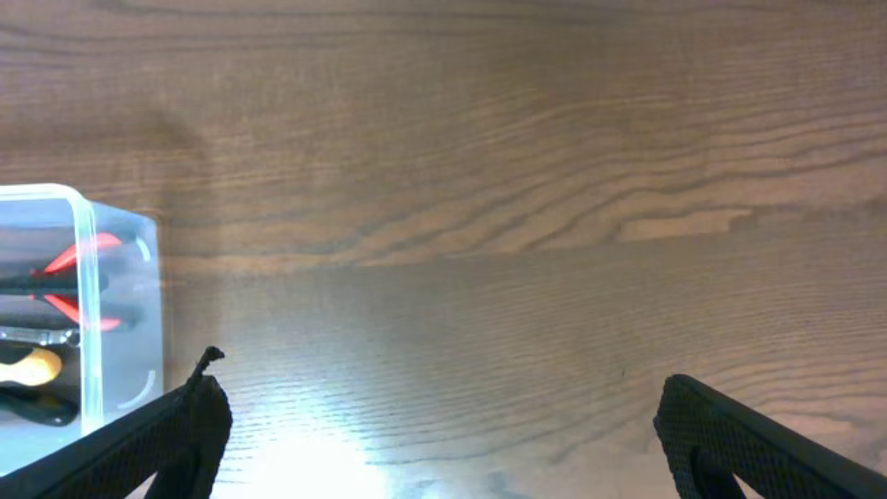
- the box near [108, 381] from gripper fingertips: 294 mm
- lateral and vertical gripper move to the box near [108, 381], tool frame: left 216 mm and down 129 mm
